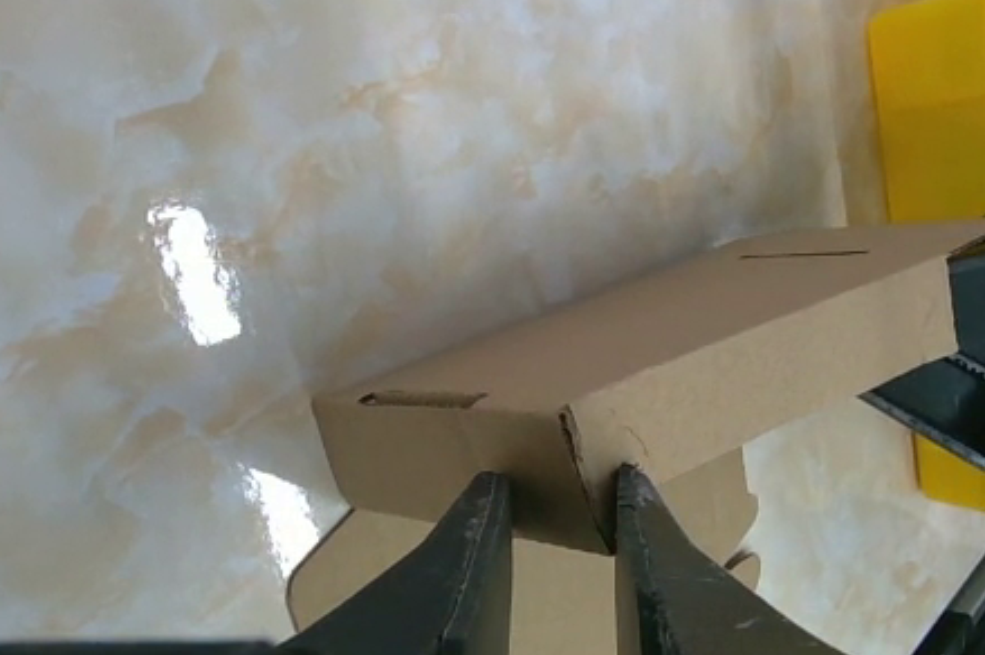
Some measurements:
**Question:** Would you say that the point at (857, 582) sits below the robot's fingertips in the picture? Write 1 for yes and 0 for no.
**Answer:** 1

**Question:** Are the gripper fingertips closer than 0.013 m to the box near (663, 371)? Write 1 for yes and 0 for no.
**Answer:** 0

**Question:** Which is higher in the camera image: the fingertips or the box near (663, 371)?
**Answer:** the box near (663, 371)

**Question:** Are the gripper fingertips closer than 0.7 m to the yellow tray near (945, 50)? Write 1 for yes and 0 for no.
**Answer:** 1

